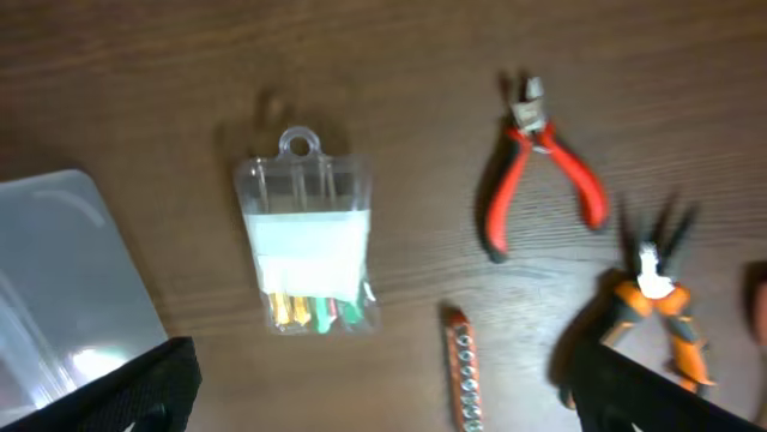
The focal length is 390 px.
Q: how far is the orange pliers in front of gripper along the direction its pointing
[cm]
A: about 15.1 cm
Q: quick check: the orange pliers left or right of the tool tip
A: right
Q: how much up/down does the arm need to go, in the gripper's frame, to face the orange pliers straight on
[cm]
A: 2.1 cm up
